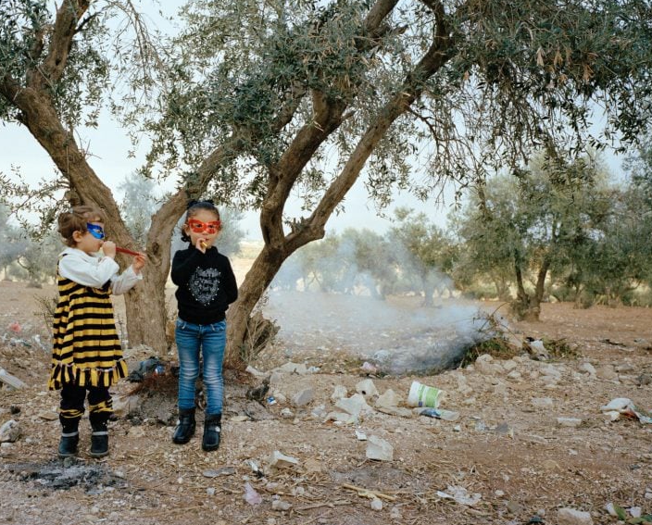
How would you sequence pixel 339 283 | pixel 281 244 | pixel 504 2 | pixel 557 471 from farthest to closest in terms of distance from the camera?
pixel 339 283
pixel 281 244
pixel 504 2
pixel 557 471

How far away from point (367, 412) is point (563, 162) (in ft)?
14.6

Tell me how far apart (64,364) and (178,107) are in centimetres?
424

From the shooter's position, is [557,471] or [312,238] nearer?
[557,471]

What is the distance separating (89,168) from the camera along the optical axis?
28.8 feet

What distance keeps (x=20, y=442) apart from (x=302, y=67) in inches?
172

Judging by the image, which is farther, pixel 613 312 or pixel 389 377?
pixel 613 312

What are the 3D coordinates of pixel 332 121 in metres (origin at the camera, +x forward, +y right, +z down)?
(8.05, 0.08, -1.82)

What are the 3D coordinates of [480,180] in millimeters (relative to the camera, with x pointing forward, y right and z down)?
(9123, 2193, -1188)

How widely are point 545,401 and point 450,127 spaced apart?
12.2ft

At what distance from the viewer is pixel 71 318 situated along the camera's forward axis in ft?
15.7

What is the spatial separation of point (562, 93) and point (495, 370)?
4.62 m

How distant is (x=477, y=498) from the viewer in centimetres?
493

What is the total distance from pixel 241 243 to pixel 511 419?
2010 centimetres

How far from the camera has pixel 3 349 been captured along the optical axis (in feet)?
34.6

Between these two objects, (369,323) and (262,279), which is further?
(369,323)

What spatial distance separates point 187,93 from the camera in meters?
8.71

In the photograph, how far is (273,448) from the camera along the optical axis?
5502 mm

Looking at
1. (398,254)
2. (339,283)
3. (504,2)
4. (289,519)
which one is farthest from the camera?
(339,283)

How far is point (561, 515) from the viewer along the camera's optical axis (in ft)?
15.3

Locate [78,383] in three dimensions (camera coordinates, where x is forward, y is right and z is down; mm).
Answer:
(4723, -1914, 936)

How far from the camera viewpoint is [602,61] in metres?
6.31

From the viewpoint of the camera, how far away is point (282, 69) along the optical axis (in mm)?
6221
